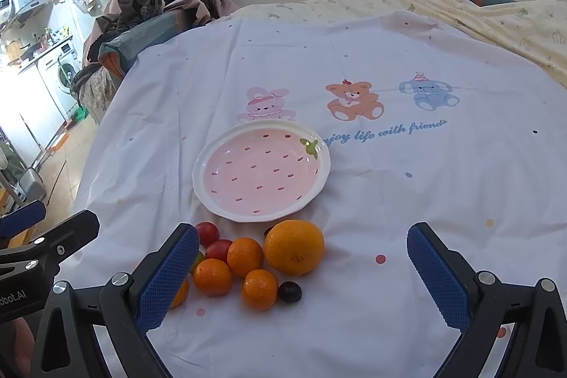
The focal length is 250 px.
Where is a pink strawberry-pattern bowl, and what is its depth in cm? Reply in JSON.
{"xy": [261, 170], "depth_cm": 37.8}
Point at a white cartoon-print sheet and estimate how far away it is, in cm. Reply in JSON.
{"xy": [444, 129], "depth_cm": 37.6}
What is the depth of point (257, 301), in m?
0.21
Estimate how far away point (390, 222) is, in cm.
27.6
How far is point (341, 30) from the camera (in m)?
0.77
